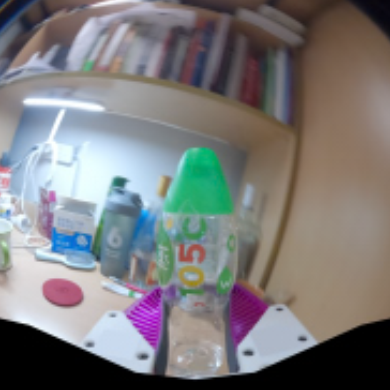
Can you tell how far the white container seen at [69, 228] is from the camera? Answer in a sentence. The camera is 41.5 centimetres from the white container seen at [69, 228].
how far away is the white container seen at [69, 228] from the red coaster-like disc seen at [63, 292]
Tell me briefly. Estimated: 20.8 centimetres.
Find the depth of the red coaster-like disc seen at [63, 292]. Tell me briefly. 25.2 centimetres or so.
Estimate the distance from the camera to the bookshelf seen at [180, 56]. Tell me briefly. 38.1 centimetres or so.
is the spot at [219, 76] more distant from the lens than the spot at [152, 191] No
Based on this photo, what's the distance between the spot at [305, 254] and the bookshelf seen at [180, 56]? Tell me briefly. Straight line: 53.5 centimetres.
Who's farther from the camera here, the spot at [305, 254] or the spot at [279, 254]? Tell me briefly. The more distant is the spot at [279, 254].
How much more distant than the spot at [50, 277] is the spot at [157, 65]? Tell me briefly. 9.1 centimetres.
